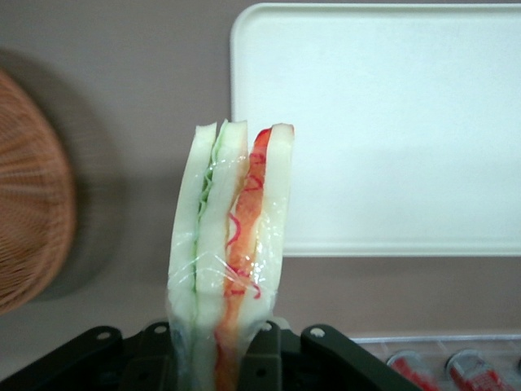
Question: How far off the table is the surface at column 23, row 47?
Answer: 0.0cm

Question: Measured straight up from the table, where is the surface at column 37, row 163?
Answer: 1.7cm

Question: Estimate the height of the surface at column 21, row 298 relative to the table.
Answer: 5.8cm

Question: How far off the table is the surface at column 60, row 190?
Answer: 6.0cm

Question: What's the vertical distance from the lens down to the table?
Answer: 35.7cm

